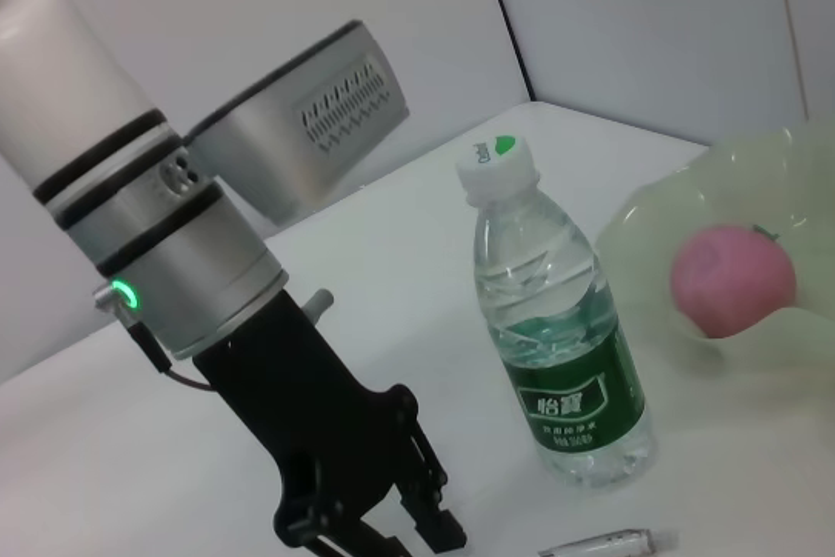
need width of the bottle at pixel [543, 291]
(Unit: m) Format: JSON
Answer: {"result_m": 0.058}
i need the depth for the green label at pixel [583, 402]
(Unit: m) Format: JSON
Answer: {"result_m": 0.430}
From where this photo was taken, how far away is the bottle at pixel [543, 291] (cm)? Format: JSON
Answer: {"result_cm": 40.6}
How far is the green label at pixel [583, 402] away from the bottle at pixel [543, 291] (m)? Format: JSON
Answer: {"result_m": 0.060}
